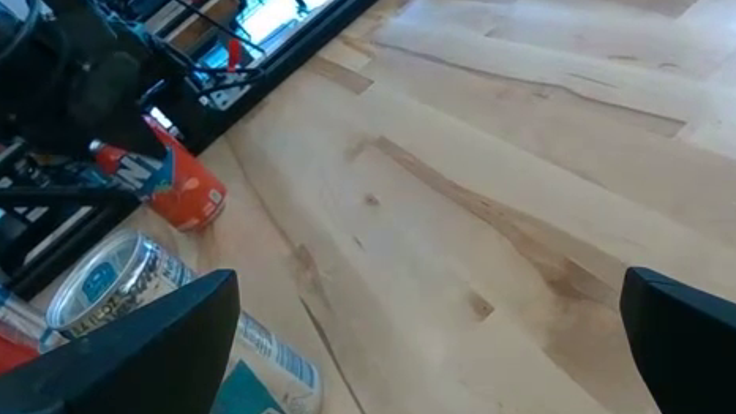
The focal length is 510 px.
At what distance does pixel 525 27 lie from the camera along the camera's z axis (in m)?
0.440

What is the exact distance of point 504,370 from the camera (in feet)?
0.788

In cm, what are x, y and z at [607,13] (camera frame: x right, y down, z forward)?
(18.3, -14.8, 38.5)

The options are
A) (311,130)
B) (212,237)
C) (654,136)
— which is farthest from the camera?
(311,130)

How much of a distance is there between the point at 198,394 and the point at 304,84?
0.607 metres

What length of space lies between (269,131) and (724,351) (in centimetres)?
58.2

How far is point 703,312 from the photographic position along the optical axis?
0.080 metres

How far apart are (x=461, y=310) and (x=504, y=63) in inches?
9.16

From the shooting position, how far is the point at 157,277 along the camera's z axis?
0.727ft

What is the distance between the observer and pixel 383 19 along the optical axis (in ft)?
2.175

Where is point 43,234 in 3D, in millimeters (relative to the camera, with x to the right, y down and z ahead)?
(-492, 42, 796)

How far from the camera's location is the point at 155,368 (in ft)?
0.255

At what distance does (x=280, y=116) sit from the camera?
637mm

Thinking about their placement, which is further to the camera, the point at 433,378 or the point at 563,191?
the point at 563,191

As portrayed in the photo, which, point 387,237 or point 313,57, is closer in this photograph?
point 387,237

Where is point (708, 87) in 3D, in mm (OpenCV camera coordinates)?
(193, -68, 283)

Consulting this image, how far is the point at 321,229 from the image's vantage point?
40.9 cm

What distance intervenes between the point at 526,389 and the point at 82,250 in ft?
2.198

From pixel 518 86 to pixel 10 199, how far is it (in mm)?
621

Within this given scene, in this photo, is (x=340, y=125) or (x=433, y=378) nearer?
(x=433, y=378)

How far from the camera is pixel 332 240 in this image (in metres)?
0.390

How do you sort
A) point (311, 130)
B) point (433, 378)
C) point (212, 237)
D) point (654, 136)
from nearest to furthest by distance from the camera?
point (433, 378)
point (654, 136)
point (212, 237)
point (311, 130)
